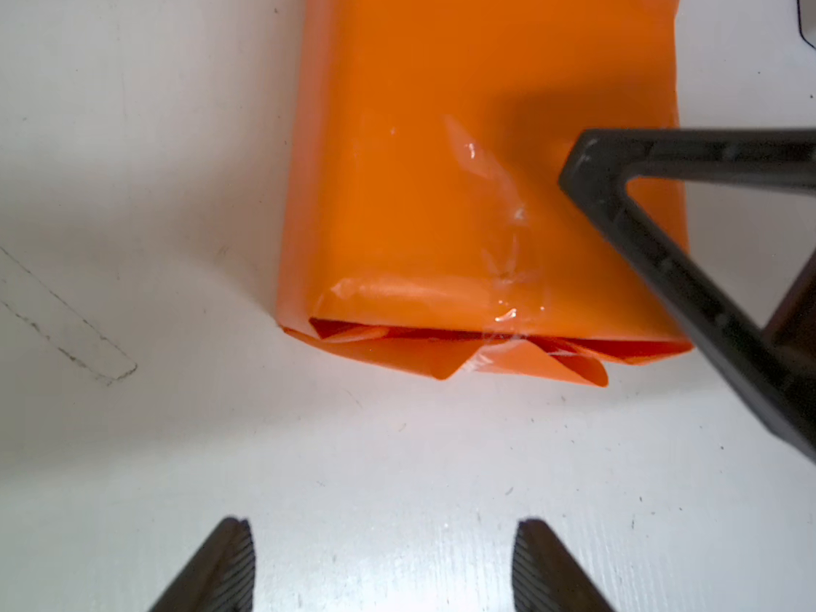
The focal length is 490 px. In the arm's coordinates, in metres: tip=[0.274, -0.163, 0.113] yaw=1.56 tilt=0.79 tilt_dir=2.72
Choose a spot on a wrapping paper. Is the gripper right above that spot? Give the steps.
Wrapping paper: pixel (483, 25)
Going straight down, the gripper lands at: (286, 475)
Error right in the image ≈ 0.046 m
Error up in the image ≈ 0.145 m
Image right, in the arm's axes = (cos(yaw), sin(yaw)) = (cos(1.56), sin(1.56)) = (0.011, 1.000)
Image up, in the arm's axes = (-sin(yaw), cos(yaw)) = (-1.000, 0.011)
Move = error right × image right + error up × image up = 0.046 × (0.011, 1.000) + 0.145 × (-1.000, 0.011) = (-0.144, 0.048) m
Goal = tip + move = (0.274, -0.163) + (-0.144, 0.048) = (0.130, -0.115) m
Length of the move = √((-0.144)² + 0.048²) = 0.152 m
Lined up (within 0.02 m)? 0.152 ≥ 0.02, so no
